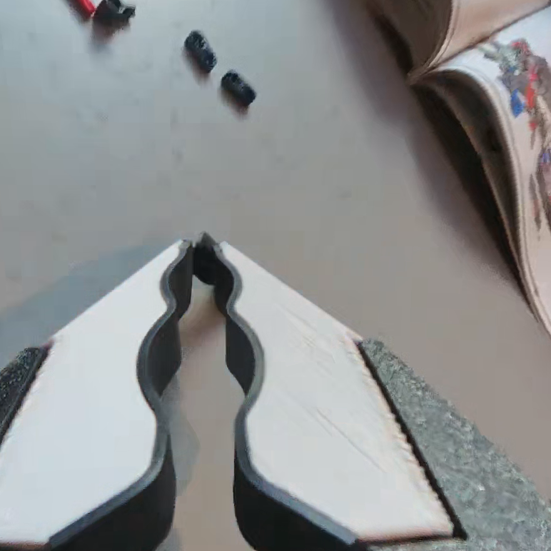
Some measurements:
Give me the depth of the surface at column 147, row 510.
Estimated at 6.7 centimetres.
how much deeper in the frame is the surface at column 134, row 119 than the surface at column 314, row 357
The surface at column 134, row 119 is 7.9 centimetres farther back.
What's the range from the camera to the surface at column 525, row 409?
28.6 centimetres, roughly.
Range to the surface at column 498, row 458?
Close to 7.9 centimetres.
